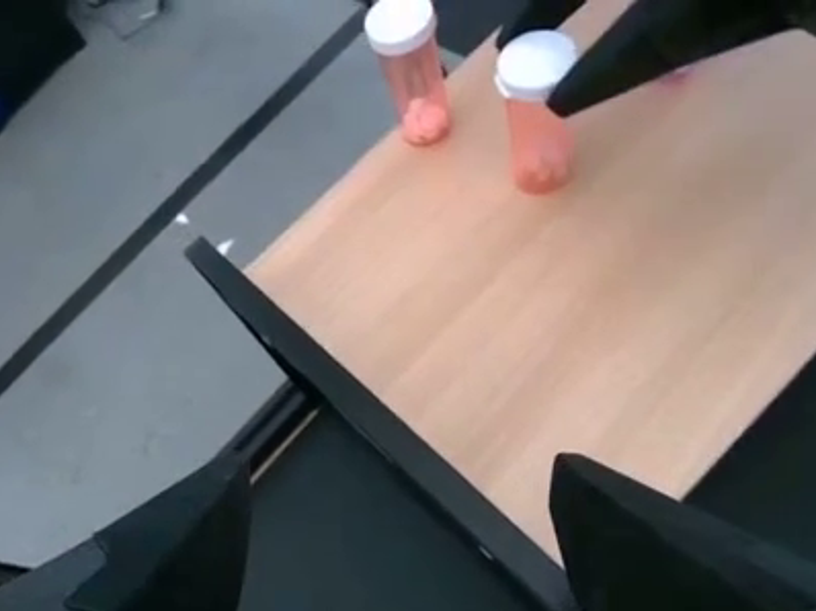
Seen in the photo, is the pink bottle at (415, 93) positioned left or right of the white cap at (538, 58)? Left
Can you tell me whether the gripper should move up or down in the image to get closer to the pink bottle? Up
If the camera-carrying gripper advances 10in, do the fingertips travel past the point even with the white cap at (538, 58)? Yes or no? Yes
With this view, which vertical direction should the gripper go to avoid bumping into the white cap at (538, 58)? Down
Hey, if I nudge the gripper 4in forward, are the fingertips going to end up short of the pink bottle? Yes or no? Yes
